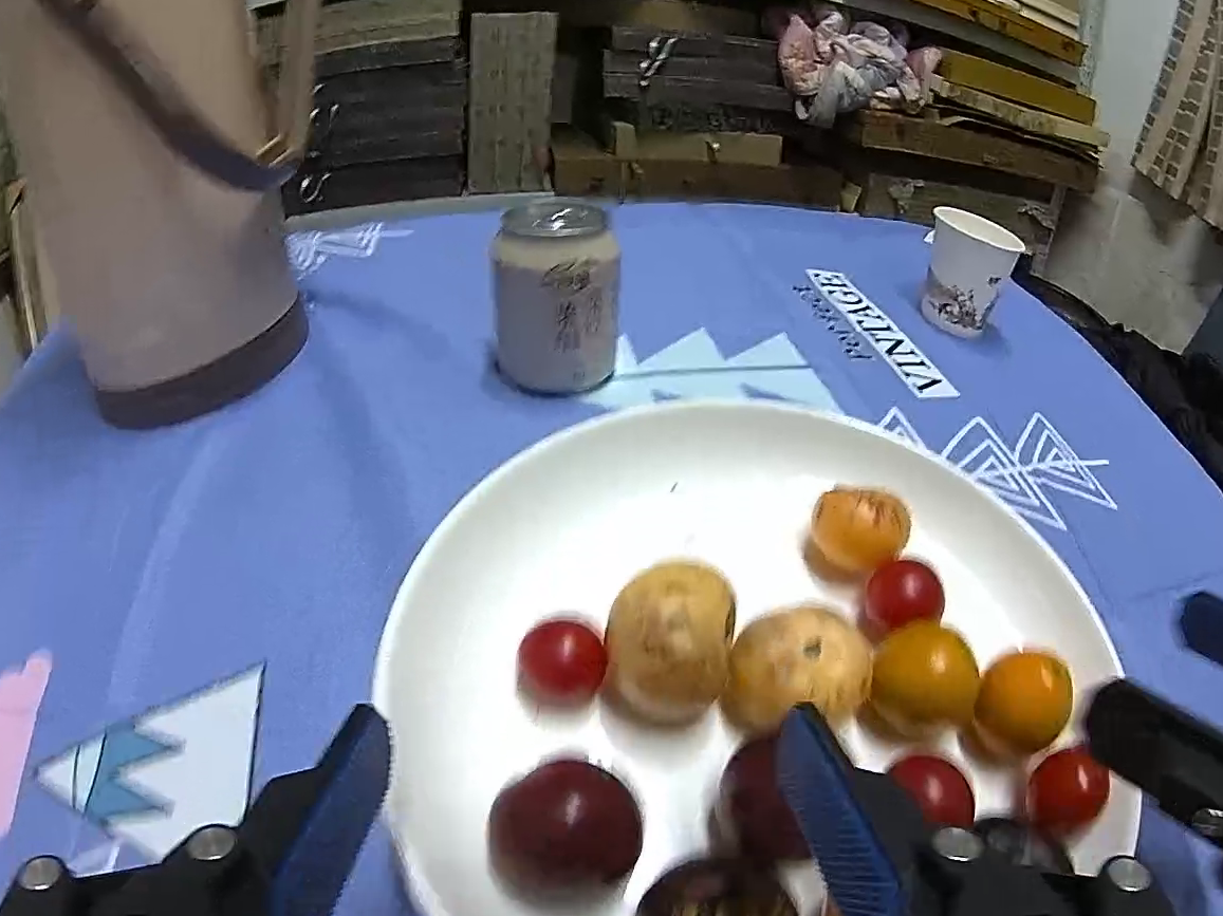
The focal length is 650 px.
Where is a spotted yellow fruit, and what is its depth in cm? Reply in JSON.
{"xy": [670, 639], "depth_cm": 17.3}
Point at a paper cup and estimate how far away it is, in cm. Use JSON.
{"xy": [966, 285], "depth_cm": 37.9}
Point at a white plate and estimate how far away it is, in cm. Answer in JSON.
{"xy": [691, 460], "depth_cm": 26.7}
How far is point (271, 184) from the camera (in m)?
0.281
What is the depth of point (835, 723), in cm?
18.2
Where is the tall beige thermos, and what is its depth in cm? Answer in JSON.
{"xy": [152, 143], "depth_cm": 21.2}
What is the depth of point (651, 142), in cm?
111.0
